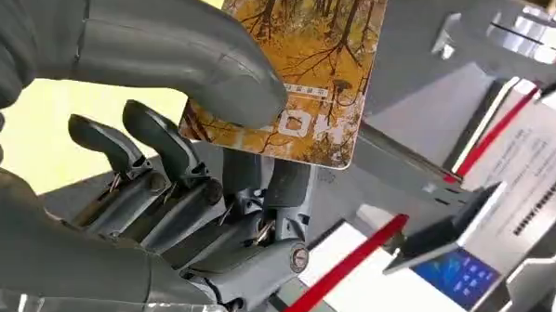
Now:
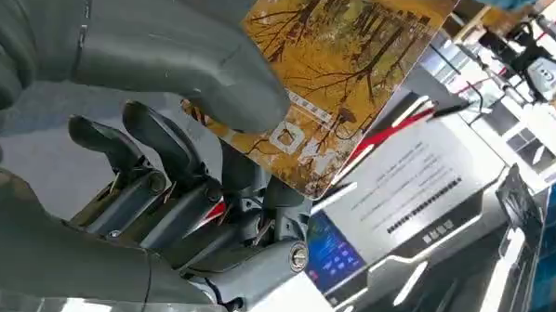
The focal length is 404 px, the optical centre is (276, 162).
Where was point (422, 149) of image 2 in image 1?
[525, 136]
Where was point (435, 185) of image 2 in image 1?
[554, 170]
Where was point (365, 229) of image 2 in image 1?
[489, 238]
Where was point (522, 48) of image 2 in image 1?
out of view
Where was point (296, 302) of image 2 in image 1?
out of view
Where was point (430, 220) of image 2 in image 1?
out of view
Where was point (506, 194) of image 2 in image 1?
out of view
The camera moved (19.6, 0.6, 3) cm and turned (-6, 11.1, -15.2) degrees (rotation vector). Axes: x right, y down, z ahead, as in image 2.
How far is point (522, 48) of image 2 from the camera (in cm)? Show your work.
Same point in image 1: out of view, so can't triangulate
Depth by eye ≈ 347.4 cm
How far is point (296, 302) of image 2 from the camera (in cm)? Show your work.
Same point in image 1: out of view, so can't triangulate
Depth by eye ≈ 340.7 cm
